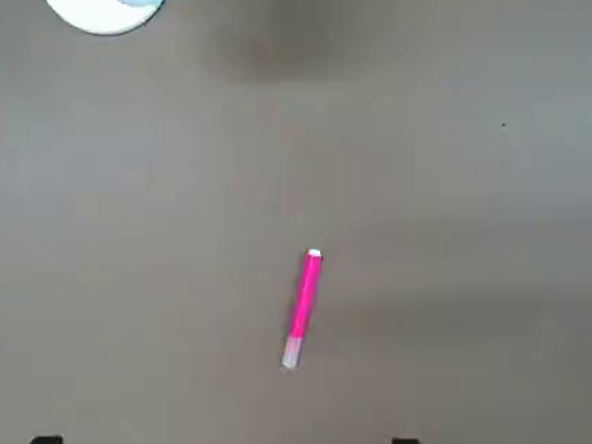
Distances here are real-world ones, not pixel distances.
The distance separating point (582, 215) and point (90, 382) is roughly twenty-two inches.
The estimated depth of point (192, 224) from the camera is twenty-three inches.
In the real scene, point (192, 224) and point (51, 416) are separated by eleven inches, point to point.
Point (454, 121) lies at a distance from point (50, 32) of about seventeen inches.
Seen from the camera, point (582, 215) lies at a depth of twenty-four inches.
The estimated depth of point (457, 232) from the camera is twenty-four inches.
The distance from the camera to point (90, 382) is twenty-three inches.
